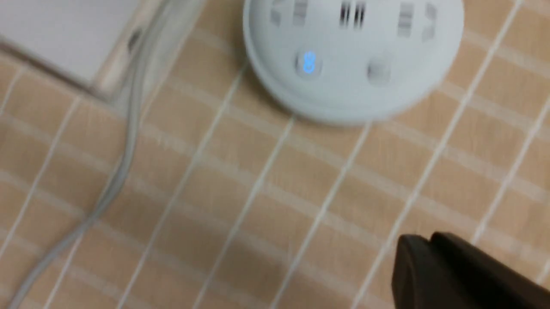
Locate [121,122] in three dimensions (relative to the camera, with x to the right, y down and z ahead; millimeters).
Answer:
(-111, -27, 270)

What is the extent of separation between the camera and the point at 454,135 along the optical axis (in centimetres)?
25.8

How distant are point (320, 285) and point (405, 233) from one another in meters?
0.066

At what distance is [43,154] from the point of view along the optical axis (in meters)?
0.273

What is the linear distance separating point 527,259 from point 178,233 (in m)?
0.229

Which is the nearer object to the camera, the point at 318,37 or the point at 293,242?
the point at 318,37

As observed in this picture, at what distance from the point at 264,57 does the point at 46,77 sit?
158 mm

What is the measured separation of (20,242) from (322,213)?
212 millimetres

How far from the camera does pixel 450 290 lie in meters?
0.084

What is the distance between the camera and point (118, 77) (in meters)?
0.246

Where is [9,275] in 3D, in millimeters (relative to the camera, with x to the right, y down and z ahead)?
(-193, 81, 274)

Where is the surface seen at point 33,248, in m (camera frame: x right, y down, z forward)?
(-0.175, 0.061, 0.273)

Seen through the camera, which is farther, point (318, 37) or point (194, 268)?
point (194, 268)

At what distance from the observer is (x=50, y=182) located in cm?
27.3

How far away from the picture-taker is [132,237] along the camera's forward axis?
0.269 m

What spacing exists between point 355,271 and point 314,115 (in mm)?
107

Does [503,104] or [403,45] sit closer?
[403,45]

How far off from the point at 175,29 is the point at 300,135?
111mm

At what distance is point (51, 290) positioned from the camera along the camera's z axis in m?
0.273

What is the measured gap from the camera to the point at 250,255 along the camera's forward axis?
0.864 ft

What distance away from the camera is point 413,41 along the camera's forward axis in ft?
0.758
